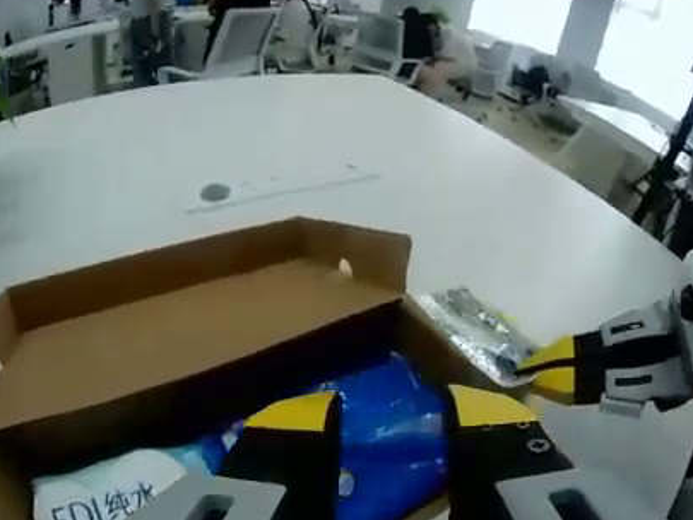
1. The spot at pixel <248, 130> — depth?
60 cm
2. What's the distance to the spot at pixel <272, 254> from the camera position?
34 cm
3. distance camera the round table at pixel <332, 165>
54 cm
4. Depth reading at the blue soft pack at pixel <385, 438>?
19 cm
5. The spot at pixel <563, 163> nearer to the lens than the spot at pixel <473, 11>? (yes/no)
Yes
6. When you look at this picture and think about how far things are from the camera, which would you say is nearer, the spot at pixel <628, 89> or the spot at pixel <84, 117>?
The spot at pixel <84, 117>
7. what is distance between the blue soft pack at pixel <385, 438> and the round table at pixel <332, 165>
43 cm
